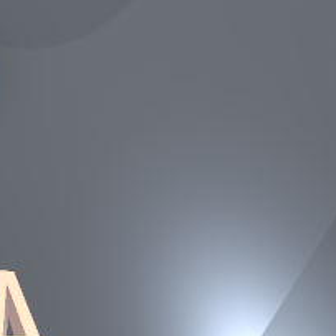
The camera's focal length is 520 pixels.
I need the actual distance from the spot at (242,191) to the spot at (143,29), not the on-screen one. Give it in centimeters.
About 8.0 centimeters apart.
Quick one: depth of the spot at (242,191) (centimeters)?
I'd say 21.6 centimeters.
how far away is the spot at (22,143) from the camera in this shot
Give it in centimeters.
Roughly 18.2 centimeters from the viewpoint.
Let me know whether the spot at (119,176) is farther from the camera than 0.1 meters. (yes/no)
yes
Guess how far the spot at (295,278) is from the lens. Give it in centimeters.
Approximately 25.1 centimeters.
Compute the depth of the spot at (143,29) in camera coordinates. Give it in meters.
It's roughly 0.169 meters from the lens.
